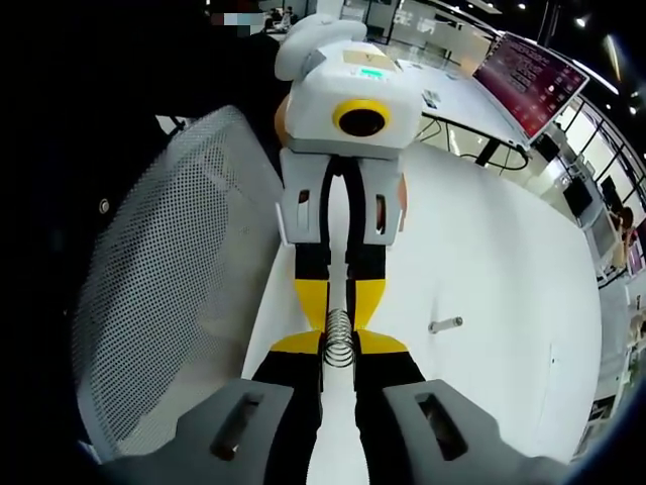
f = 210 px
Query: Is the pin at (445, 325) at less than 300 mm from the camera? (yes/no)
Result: Yes.
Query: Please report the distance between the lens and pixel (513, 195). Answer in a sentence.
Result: It's 411 mm away.
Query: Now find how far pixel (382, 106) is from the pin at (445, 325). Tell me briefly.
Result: Best guess: 233 mm.
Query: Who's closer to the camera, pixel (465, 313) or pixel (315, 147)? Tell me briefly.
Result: Pixel (315, 147), it seems.
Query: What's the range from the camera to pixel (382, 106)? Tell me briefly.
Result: Roughly 75 mm.
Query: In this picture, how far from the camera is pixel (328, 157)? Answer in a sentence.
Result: Its depth is about 127 mm.
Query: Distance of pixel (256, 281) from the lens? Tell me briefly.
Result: Depth: 271 mm.
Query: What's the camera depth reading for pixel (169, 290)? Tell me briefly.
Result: About 159 mm.
